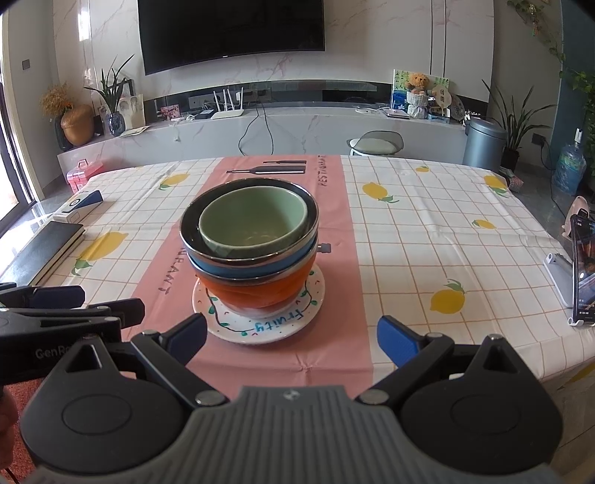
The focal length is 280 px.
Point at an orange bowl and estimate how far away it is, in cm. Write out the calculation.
Position in the image: (271, 293)
Edge pixels: (216, 296), (309, 274)
Apparent size = √((309 - 216)² + (296 - 274)²) = 96 px
Physical size ≈ 8.6 cm
Distance from the camera = focal length · physical size / apparent size = 280 · 8.6 / 96 = 25.1 cm
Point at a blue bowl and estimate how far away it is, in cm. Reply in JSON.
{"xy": [234, 273], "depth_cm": 21.6}
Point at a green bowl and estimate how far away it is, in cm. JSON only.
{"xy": [246, 222], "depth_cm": 28.0}
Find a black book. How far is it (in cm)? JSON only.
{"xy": [56, 239], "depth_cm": 39.4}
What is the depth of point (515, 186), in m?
1.32
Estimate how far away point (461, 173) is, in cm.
58.5
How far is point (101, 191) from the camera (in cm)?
60.2
